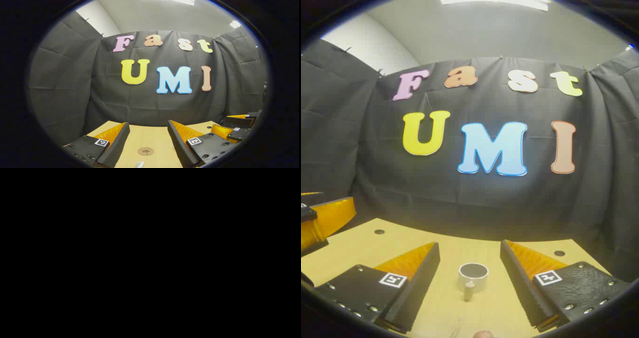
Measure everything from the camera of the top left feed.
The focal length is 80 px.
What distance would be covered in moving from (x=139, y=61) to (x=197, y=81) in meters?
0.762

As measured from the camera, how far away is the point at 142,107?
2.876 feet

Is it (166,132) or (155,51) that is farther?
(155,51)

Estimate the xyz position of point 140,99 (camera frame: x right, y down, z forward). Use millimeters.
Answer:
(-108, 199, 890)

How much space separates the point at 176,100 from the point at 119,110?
0.683 metres

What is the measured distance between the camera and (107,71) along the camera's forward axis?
934 millimetres

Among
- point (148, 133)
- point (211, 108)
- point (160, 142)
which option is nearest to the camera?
point (160, 142)

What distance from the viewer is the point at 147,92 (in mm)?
898

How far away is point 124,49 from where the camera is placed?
98.2 centimetres

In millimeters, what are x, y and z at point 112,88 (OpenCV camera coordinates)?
(-458, 66, 906)

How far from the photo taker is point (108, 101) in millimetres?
887

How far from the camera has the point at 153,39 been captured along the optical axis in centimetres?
99.2

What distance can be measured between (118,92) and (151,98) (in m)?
0.398

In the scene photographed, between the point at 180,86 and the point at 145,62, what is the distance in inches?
20.44

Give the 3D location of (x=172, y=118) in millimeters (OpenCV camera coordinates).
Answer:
(267, 452, 825)

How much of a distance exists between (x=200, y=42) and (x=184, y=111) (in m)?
1.229

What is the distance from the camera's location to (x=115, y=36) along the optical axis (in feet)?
3.319

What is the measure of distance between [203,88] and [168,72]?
1.625 feet

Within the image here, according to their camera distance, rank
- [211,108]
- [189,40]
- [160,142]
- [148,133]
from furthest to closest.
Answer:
[189,40], [211,108], [148,133], [160,142]

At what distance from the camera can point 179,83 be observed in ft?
2.867

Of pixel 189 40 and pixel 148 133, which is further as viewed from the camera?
pixel 189 40

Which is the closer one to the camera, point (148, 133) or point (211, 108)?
point (148, 133)

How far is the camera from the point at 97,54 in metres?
0.965
